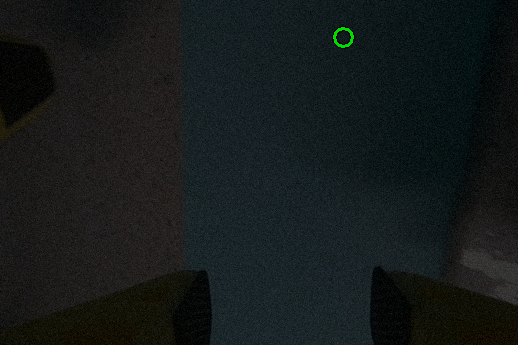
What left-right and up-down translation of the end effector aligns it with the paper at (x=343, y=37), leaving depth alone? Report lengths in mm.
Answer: 13 millimetres right; 37 millimetres up
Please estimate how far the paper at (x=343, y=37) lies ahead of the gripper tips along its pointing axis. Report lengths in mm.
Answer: 47 millimetres
